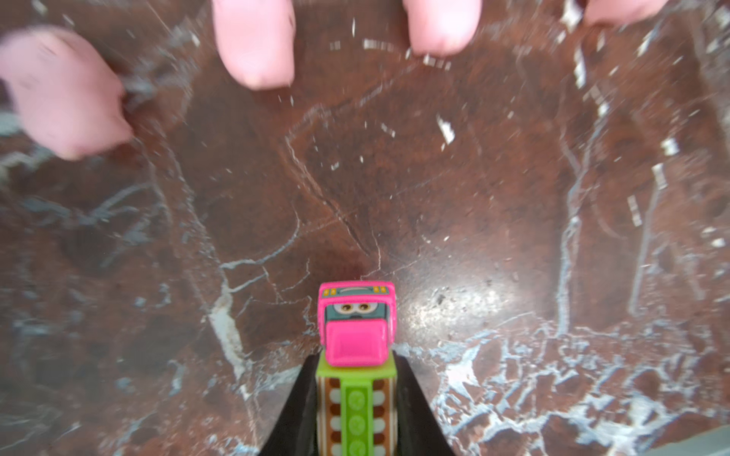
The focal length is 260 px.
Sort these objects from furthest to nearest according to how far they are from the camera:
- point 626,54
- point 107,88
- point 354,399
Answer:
point 626,54 → point 107,88 → point 354,399

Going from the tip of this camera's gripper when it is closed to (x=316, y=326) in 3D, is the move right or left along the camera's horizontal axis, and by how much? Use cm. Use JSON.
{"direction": "left", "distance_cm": 2.3}

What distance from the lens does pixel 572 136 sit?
13.0 centimetres

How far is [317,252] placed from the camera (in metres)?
0.126

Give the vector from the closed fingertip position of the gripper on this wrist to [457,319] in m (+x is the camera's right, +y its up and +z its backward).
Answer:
(0.049, 0.007, -0.037)

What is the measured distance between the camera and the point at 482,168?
5.06 inches

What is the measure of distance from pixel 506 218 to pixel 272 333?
0.423 ft

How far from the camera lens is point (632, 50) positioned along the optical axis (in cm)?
13.0

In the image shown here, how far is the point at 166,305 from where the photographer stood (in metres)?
0.123

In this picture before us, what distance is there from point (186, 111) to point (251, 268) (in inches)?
2.97

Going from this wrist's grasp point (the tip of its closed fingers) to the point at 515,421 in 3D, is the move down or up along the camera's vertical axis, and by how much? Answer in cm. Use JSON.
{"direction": "down", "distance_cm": 4.5}

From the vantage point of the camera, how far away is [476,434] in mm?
134

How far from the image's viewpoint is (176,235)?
0.122 meters

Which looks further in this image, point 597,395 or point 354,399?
point 597,395

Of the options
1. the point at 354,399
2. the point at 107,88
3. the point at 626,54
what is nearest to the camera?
the point at 354,399

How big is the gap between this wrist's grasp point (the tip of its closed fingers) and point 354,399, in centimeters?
2.3

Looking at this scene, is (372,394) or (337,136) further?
(337,136)

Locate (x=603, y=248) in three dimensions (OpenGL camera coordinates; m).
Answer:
(0.125, -0.011, -0.133)

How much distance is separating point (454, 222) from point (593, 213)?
0.073 meters

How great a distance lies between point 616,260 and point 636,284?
0.054ft

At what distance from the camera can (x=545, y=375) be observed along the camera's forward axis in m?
0.134

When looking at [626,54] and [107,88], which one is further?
[626,54]

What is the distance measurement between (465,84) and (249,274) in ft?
0.450

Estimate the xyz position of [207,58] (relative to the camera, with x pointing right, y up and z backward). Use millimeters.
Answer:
(-73, 74, -119)

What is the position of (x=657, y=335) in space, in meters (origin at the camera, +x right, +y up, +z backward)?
(0.157, -0.054, -0.137)

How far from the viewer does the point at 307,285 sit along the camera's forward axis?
12.6cm

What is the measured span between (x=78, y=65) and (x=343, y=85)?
0.102 metres
